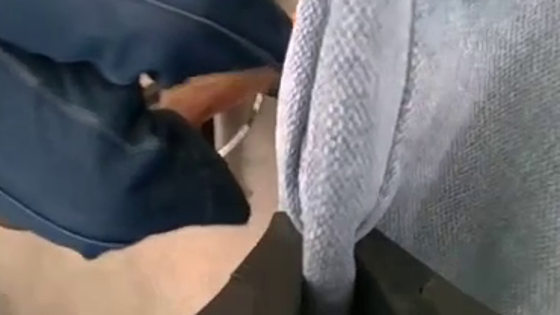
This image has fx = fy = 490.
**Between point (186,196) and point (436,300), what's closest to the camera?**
point (436,300)

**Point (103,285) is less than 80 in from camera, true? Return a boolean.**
true

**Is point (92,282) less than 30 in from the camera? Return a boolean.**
false

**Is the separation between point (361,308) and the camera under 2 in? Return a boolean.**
false

